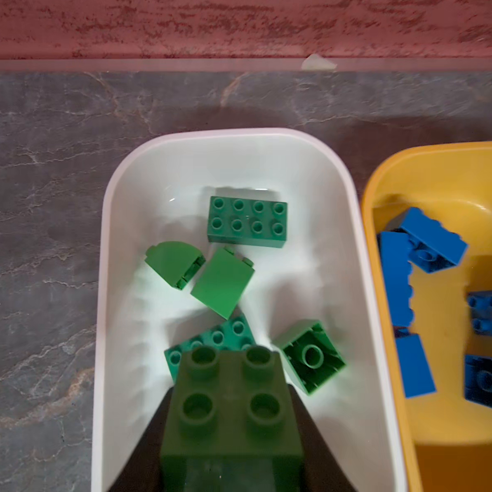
**Question:** the smooth-faced brick at x=223, y=282, width
**Answer:** 3.1 cm.

**Question:** Does the upturned brick at x=312, y=358 or the long eight-stud brick at x=246, y=220 sit farther from the camera?
**Answer:** The long eight-stud brick.

**Question:** What's the real length of the long eight-stud brick at x=246, y=220, longest dimension?
**Answer:** 6.2 cm.

**Question:** If you measured from the camera, would the smooth-faced brick at x=223, y=282 or the dark green four-stud brick at x=231, y=408 be closer?
**Answer:** The dark green four-stud brick.

